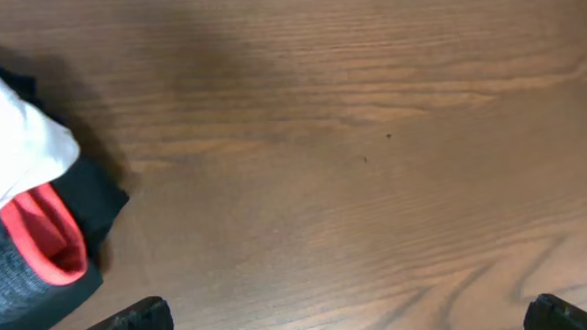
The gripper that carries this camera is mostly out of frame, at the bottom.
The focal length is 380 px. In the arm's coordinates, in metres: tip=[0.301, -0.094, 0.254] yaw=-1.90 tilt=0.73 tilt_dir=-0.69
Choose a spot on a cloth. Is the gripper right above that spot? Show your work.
Cloth: pixel (26, 145)
Where the gripper would land: (259, 279)
Gap right in the image ~ -0.145 m
Gap up in the image ~ 0.077 m
Image right, in the arm's axes = (cos(yaw), sin(yaw)) = (cos(-1.90), sin(-1.90)) = (-0.323, -0.946)
Image up, in the arm's axes = (-sin(yaw), cos(yaw)) = (0.946, -0.323)
Move = gap right * image right + gap up * image up = -0.145 * (-0.323, -0.946) + 0.077 * (0.946, -0.323) = (0.120, 0.112) m
New position = tip + move = (0.301, -0.094) + (0.120, 0.112) = (0.421, 0.018) m
Distance to move = sqrt(0.120**2 + 0.112**2) = 0.164 m
Lined up (within 0.02 m)? 0.164 >= 0.02, so no
